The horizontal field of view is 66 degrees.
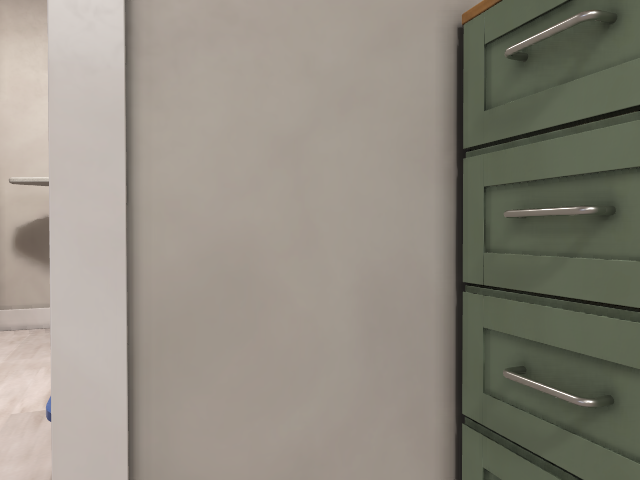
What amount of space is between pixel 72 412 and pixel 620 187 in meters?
0.64

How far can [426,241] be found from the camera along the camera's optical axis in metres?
0.74

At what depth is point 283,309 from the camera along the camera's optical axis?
2.154 feet

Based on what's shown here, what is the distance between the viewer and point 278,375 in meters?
0.66

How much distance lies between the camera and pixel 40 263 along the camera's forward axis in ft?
9.70

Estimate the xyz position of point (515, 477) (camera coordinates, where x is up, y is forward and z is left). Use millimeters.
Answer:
(-307, 631, -253)

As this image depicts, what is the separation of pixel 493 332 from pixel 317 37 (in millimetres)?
472

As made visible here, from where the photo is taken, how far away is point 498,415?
2.164ft

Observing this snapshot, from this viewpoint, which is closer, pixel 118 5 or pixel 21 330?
pixel 118 5

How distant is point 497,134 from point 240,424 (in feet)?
1.69

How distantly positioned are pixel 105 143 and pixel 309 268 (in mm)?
297

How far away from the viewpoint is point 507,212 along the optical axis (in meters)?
0.59

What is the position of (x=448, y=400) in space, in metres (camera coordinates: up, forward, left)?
(-0.248, 0.756, -0.199)

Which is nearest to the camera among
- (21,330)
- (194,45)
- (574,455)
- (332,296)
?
(574,455)

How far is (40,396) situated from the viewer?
173.3cm

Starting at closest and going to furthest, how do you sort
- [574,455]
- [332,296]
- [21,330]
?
[574,455] < [332,296] < [21,330]

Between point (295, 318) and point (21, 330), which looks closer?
point (295, 318)

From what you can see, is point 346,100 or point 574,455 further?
point 346,100

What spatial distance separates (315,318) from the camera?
2.210ft

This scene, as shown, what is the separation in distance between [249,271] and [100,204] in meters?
0.20

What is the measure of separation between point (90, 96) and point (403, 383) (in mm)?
565

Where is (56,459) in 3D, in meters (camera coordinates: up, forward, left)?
(-0.246, 0.548, 0.296)

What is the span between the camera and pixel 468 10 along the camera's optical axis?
0.72 m
